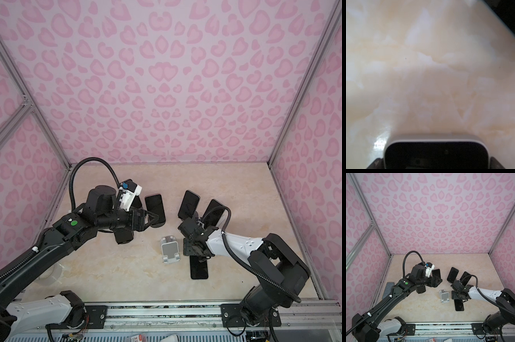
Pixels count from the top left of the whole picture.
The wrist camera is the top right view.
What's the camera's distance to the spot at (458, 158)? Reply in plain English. From where the picture was taken, the spot at (458, 158) is about 8.5 centimetres away.
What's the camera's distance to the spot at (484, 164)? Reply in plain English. From where the picture was taken, the spot at (484, 164) is about 8.4 centimetres away.
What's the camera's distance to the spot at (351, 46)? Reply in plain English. From where the picture was taken, the spot at (351, 46) is about 9.2 centimetres away.
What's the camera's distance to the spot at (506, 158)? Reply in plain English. From where the picture was taken, the spot at (506, 158) is about 9.2 centimetres away.
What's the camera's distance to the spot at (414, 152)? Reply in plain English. From where the picture was taken, the spot at (414, 152) is about 8.6 centimetres away.
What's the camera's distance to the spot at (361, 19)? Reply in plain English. From where the picture was taken, the spot at (361, 19) is about 9.0 centimetres away.
